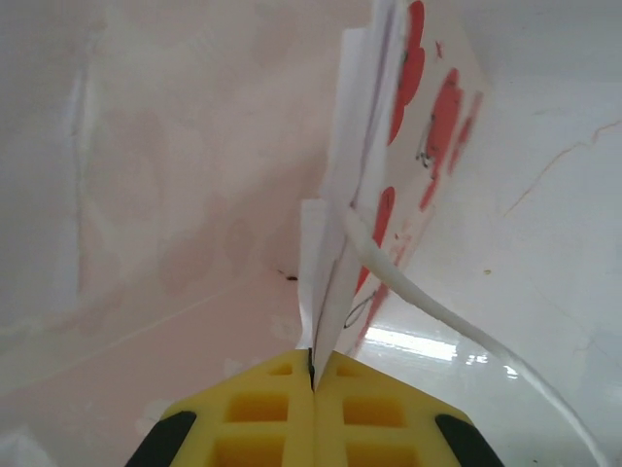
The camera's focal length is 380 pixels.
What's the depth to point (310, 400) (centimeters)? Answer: 7
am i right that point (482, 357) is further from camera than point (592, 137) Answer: Yep.
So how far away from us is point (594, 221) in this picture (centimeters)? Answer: 28
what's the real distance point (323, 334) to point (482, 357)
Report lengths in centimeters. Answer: 28
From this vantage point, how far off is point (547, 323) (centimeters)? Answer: 30
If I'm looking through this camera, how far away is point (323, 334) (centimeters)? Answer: 9
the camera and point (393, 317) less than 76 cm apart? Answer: Yep.
